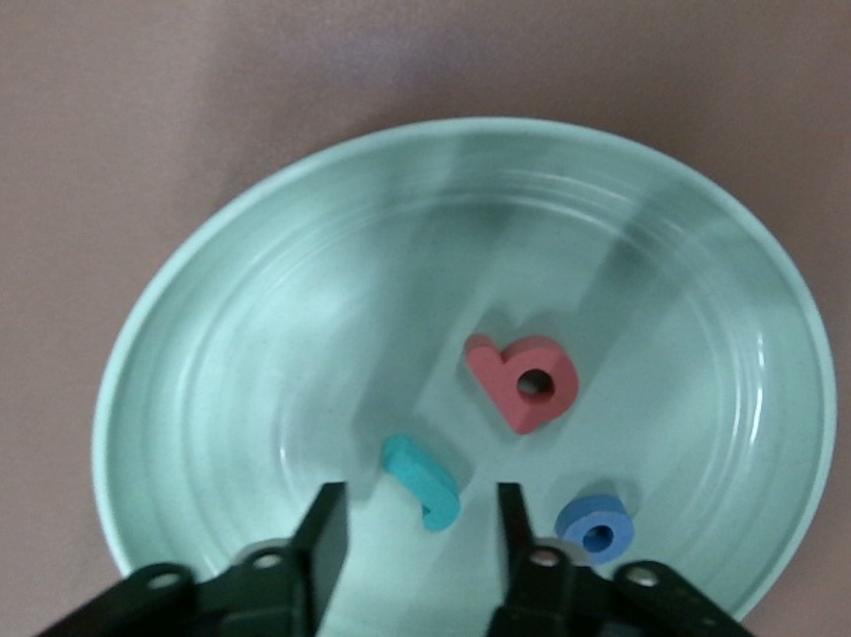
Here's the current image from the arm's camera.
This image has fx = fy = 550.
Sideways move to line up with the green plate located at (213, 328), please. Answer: Left by 0.053 metres
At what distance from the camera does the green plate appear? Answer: 0.142 metres
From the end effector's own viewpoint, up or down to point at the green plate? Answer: Up
